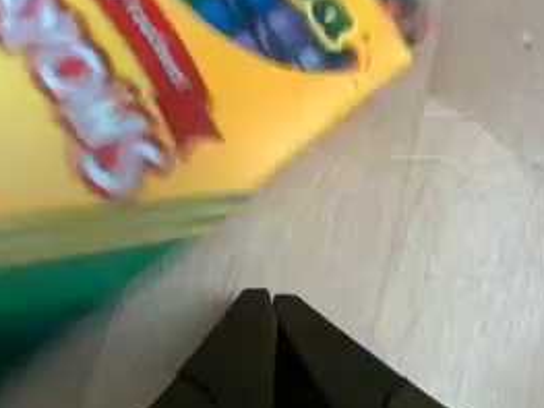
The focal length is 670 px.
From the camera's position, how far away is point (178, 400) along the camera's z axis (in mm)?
69

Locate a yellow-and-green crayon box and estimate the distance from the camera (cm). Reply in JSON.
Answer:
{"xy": [27, 52], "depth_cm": 9.7}

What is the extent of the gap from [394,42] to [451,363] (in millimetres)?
62

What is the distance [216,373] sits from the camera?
7.5 centimetres

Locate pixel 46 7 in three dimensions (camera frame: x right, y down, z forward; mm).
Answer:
(-35, -30, 100)

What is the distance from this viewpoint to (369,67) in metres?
0.127

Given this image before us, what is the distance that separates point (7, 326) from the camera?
0.091m

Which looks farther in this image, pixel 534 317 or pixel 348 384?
pixel 534 317

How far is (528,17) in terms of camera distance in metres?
0.168

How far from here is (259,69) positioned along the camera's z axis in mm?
115

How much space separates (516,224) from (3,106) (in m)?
0.109

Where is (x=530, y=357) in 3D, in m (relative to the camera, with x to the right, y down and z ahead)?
(0.052, 0.031, 0.143)

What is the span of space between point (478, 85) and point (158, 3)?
0.261 feet

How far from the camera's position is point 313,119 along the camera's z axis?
0.389 ft

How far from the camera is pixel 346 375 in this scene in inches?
3.04

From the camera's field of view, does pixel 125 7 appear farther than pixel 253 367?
Yes

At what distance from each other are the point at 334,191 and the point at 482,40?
0.057 metres

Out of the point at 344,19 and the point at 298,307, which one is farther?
the point at 344,19
